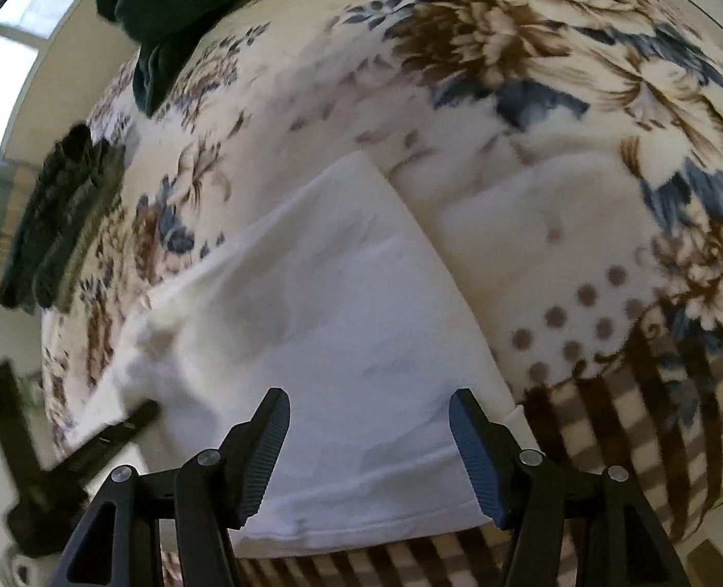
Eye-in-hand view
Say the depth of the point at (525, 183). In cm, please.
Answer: 17
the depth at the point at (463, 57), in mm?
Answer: 207
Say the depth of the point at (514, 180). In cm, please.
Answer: 18
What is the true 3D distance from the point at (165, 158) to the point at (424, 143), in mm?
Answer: 456
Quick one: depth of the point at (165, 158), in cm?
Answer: 43
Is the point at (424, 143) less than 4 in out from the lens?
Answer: no
